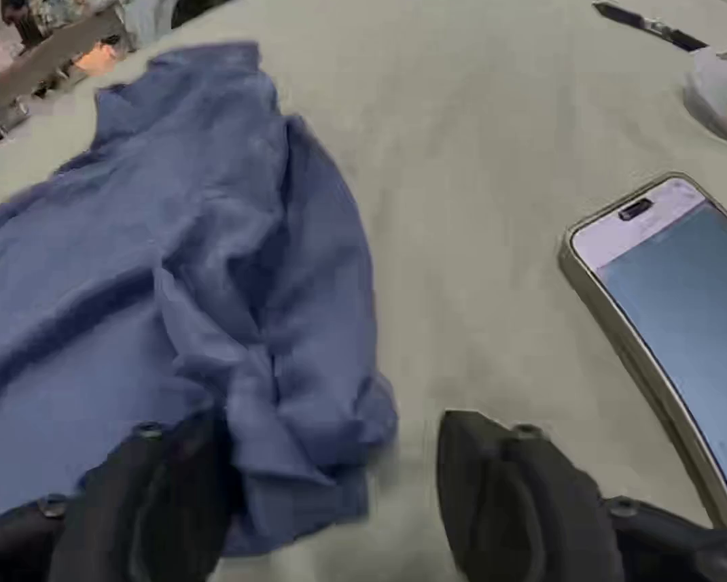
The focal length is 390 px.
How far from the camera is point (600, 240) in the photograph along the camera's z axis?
119 millimetres

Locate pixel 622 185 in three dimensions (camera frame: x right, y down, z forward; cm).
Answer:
(11.1, -4.1, 13.7)

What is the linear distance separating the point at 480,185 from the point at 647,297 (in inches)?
3.30

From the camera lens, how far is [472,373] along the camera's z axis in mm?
114

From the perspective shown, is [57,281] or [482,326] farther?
[57,281]

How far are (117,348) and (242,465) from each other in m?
0.10

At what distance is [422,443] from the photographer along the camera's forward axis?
0.11 metres

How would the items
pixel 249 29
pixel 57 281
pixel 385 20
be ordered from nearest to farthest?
pixel 57 281 < pixel 385 20 < pixel 249 29

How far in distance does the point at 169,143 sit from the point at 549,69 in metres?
0.27

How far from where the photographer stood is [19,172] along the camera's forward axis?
38.3 cm

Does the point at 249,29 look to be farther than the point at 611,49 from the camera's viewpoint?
Yes

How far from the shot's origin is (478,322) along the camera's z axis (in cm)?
12.3

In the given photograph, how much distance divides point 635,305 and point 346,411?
3.68 inches

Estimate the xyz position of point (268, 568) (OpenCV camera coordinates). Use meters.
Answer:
(-0.026, 0.082, 0.093)

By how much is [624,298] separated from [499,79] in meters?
0.17

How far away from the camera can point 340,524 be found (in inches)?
3.79

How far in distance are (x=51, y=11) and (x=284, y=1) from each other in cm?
135.6

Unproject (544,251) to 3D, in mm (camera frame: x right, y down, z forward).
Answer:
(66, -13, 131)

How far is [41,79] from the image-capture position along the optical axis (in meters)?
1.06

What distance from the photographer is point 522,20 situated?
258mm

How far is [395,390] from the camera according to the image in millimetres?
117

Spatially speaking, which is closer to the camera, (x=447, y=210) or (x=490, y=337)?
(x=490, y=337)

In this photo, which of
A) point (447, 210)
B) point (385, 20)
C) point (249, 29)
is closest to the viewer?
point (447, 210)
